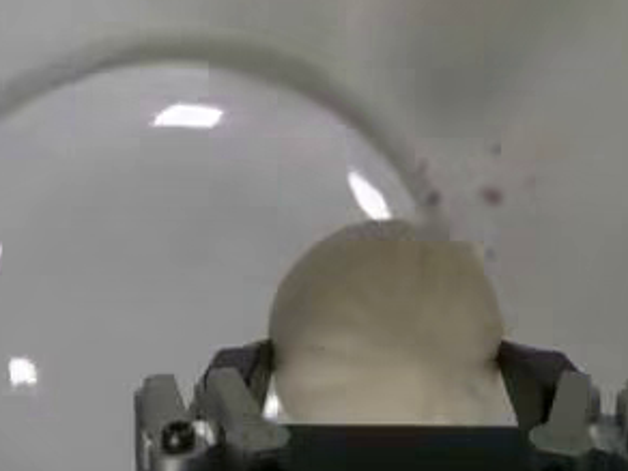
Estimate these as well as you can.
Question: Is the gap between the camera and the surface at [489, 226] smaller than 0.2m?
Answer: No

Question: Estimate, in the real 3D scene, the distance from the surface at [18, 33] to the surface at [575, 291]. Report lengths in meters. Roughly is fine.
Answer: 0.39

Question: Distance of the surface at [327, 33] from the lens? Report lengths in meters. Roughly is fine.
Answer: 0.44

Question: From where this photo was taken, how far away is the surface at [575, 291]? Report lengths in meters. Roughly is fine.
Answer: 0.48

Question: distance camera the surface at [18, 33]
Report lengths in meters. Roughly is fine.
Answer: 0.41

Question: If I drew a straight line from the surface at [327, 33] to the surface at [241, 287], how long would it be? Report lengths in meters. Roughly is fine.
Answer: 0.17

Question: Camera-to-surface at [209, 52] range? Report lengths in meters. Roughly is fine.
Answer: 0.43

